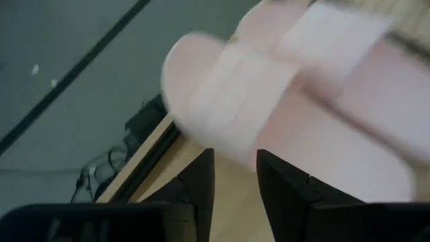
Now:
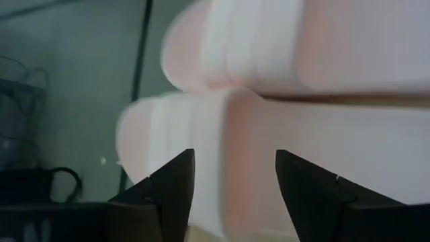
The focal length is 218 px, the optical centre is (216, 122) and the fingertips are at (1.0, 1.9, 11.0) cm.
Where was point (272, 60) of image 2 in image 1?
[334, 71]
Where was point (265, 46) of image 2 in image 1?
[334, 60]
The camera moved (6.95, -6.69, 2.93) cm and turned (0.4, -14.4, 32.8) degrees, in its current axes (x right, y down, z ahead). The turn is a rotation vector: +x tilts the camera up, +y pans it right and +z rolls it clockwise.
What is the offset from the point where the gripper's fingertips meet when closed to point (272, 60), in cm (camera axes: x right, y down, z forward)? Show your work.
Same point in image 1: (334, 71)
Lens distortion: small
Without the rotation = (334, 71) rotated by (-0.4, 14.4, -32.8) degrees = (356, -17)
Disparity in x = 356 − 272 = 84 px
Pixels from centre = 356 − 216 = 140 px
Depth = (focal length × move right − pixels from centre × move ahead) ÷ disparity = (218 × 6.95 − 140 × 2.93) ÷ 84 = (1515.1 − 410.2) ÷ 84 = 1104.9 ÷ 84 = 13.2 cm
Right of the camera = (x − centre x) × depth ÷ focal length = (272 − 216) × 13.2 ÷ 218 = 3.4 cm
Down from the camera = (y − centre y) × depth ÷ focal length = (60 − 122) × 13.2 ÷ 218 = -3.8 cm
From the fingertips = (right, down, depth) − fingertips = (3.4, -3.8, 13.2) − (1.0, 1.9, 11.0) = (2.4, -5.7, 2.2) cm
If I closed now, would that point be between the fingertips? no
